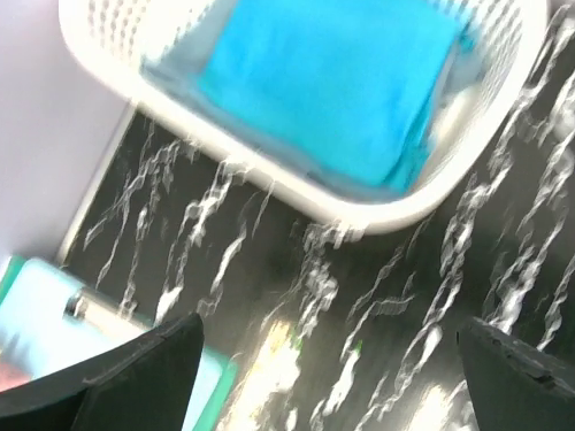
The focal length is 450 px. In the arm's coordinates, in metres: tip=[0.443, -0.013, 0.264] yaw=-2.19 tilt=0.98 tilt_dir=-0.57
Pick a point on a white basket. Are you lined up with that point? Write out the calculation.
White basket: pixel (113, 29)
Spot straight below the gripper: (351, 323)
Offset right in the picture ~ -0.209 m
Offset up in the picture ~ 0.252 m
Picture right, in the arm's axes = (cos(yaw), sin(yaw)) = (cos(-2.19), sin(-2.19)) = (-0.580, -0.814)
Picture up, in the arm's axes = (-sin(yaw), cos(yaw)) = (0.814, -0.580)
Move = offset right * picture right + offset up * picture up = -0.209 * (-0.580, -0.814) + 0.252 * (0.814, -0.580) = (0.326, 0.024) m
New position = tip + move = (0.443, -0.013) + (0.326, 0.024) = (0.769, 0.011) m
Distance to move = sqrt(0.326**2 + 0.024**2) = 0.327 m
Lined up (within 0.02 m)? 0.327 >= 0.02, so no
